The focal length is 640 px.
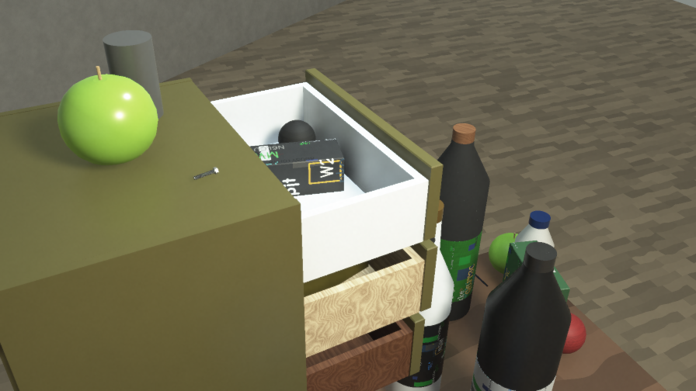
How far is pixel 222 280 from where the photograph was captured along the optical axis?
45.7cm

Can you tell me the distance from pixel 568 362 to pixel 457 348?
0.519ft

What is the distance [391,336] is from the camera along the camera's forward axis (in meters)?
0.62

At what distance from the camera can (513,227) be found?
2.68 meters

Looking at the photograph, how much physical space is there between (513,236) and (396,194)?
22.98 inches

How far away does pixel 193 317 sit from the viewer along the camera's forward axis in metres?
0.46

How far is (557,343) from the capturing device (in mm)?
649

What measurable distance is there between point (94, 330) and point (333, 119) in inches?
12.47

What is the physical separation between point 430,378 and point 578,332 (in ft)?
0.77

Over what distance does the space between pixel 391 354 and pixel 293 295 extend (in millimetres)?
172

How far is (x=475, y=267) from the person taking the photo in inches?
37.47

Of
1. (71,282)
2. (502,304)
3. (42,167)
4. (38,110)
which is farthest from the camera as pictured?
(502,304)

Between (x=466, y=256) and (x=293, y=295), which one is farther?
(x=466, y=256)

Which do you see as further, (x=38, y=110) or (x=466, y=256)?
(x=466, y=256)

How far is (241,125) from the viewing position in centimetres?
67.7

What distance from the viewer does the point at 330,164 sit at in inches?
23.90

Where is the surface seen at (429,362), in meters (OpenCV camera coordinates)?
(0.103, 0.211, 0.805)

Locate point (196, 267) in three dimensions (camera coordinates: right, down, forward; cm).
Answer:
(-10.4, 4.9, 44.0)

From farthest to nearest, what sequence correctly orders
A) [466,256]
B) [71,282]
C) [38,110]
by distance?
[466,256] > [38,110] > [71,282]

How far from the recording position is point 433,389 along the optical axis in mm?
842

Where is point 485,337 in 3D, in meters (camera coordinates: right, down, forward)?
(0.147, 0.152, 0.683)

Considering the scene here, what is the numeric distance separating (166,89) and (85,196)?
0.624 ft

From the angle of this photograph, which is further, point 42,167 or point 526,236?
point 526,236
